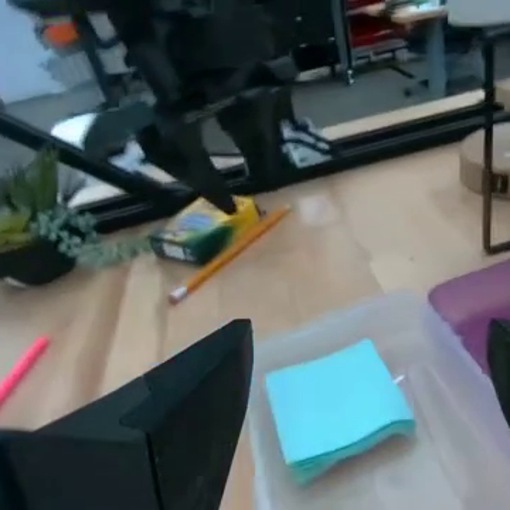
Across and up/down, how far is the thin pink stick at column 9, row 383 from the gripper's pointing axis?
left by 26.6 cm, down by 16.9 cm

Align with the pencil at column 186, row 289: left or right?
left

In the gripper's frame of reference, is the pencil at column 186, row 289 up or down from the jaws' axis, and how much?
down by 12.5 cm

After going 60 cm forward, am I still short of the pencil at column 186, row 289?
no

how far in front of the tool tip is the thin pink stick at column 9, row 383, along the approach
21.0 cm

